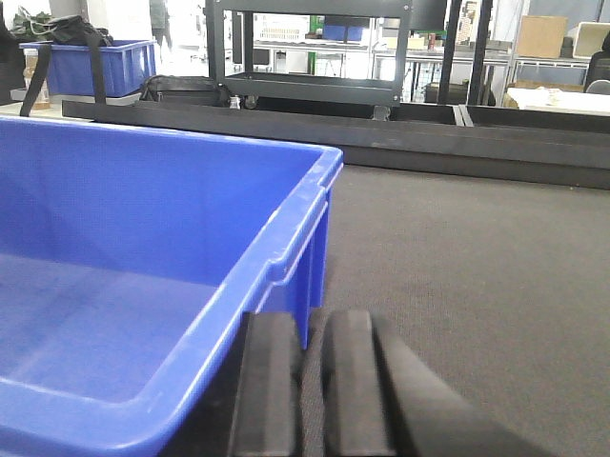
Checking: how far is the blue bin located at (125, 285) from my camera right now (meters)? approximately 0.516 meters
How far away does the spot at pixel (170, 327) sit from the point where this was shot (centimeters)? approximately 44.7 centimeters
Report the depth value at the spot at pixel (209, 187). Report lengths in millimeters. approximately 477 millimeters
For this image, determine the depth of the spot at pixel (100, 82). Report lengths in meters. approximately 1.590 meters
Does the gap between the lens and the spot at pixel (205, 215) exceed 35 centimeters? yep
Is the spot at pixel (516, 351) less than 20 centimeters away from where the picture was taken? nope
